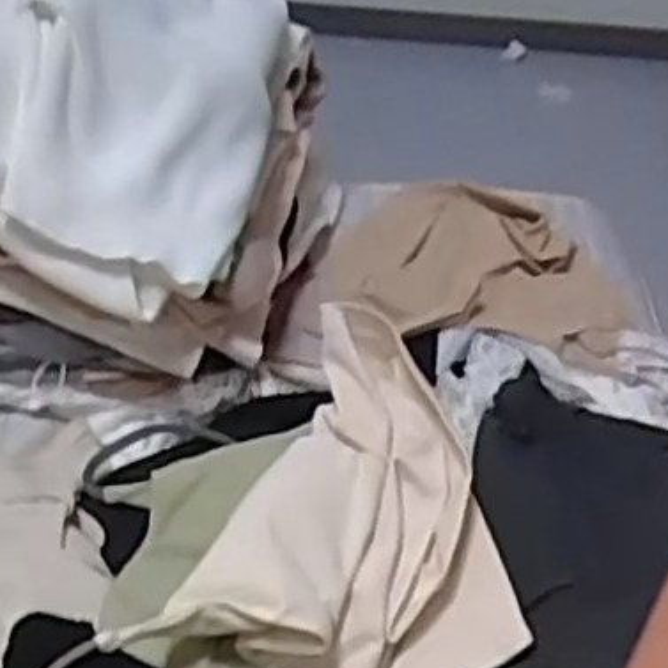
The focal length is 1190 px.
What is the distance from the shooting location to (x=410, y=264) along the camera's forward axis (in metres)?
1.070

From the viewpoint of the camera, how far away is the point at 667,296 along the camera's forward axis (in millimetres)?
2029

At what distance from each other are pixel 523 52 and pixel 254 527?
165.6 cm

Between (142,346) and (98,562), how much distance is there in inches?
7.13

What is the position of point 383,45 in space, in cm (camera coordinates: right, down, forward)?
(8.6, -50.9, 217.5)

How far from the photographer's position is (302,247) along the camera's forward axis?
3.505 ft

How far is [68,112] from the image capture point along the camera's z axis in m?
0.872

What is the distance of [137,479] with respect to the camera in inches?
31.79

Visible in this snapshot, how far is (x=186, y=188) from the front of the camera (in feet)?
2.849

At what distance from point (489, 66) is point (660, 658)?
1.920 m

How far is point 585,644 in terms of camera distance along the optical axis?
699 millimetres

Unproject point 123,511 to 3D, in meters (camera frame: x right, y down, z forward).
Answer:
(-0.142, 0.120, 0.793)

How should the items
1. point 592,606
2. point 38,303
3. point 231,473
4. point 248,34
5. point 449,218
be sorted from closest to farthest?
1. point 592,606
2. point 231,473
3. point 38,303
4. point 248,34
5. point 449,218

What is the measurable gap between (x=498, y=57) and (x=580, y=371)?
132.8cm

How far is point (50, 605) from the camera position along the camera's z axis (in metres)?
0.728

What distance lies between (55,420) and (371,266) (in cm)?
31.6

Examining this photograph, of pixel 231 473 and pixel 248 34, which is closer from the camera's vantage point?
pixel 231 473

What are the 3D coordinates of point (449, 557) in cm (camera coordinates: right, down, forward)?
(6.8, 13.2, 70.2)

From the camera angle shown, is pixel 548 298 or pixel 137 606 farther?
pixel 548 298

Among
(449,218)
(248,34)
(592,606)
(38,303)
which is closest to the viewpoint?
(592,606)

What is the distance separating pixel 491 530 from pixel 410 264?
398 millimetres

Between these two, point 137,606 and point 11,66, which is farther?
point 11,66

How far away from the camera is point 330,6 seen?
6.755ft
